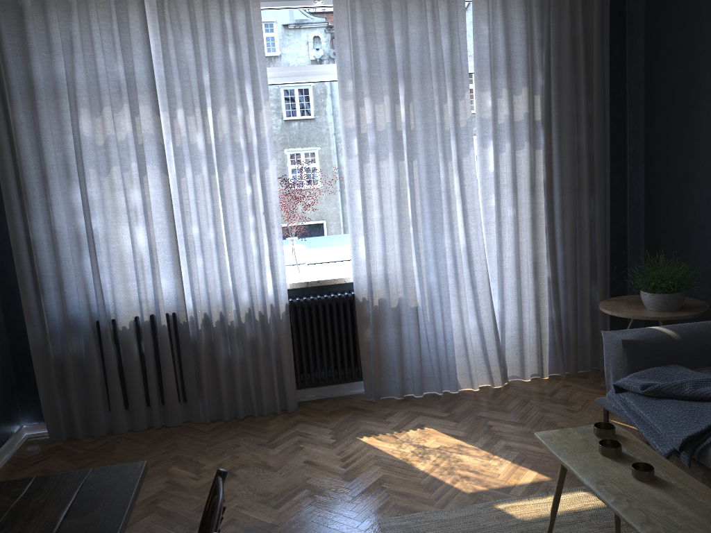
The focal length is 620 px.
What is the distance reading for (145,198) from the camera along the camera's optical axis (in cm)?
372

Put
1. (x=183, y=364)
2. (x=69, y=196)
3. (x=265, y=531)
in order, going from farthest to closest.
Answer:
1. (x=183, y=364)
2. (x=69, y=196)
3. (x=265, y=531)

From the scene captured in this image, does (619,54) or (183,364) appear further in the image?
(619,54)

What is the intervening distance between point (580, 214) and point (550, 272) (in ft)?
1.45

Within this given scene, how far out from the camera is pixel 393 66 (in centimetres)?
382

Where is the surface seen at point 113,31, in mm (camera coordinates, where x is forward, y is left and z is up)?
(3611, 1419, 1436)

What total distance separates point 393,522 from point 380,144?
7.39 feet

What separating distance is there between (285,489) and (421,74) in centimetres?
259

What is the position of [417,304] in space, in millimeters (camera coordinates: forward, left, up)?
(4120, -416, -187)

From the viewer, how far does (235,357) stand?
394 cm

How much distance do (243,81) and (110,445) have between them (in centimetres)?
236

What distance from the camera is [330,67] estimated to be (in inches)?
164

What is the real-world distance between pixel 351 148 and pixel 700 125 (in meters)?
2.09

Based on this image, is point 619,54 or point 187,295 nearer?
point 187,295

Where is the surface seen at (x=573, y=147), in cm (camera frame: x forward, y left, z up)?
(409, -145, 86)

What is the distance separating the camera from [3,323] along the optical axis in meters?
3.89

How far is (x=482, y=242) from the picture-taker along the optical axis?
4.11m

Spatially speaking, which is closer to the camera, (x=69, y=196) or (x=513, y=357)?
(x=69, y=196)

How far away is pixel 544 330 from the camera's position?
14.0ft

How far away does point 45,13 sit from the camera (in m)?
3.52

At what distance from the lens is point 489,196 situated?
13.4 ft

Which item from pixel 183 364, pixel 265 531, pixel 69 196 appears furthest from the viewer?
pixel 183 364

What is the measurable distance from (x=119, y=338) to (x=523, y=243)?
8.84ft
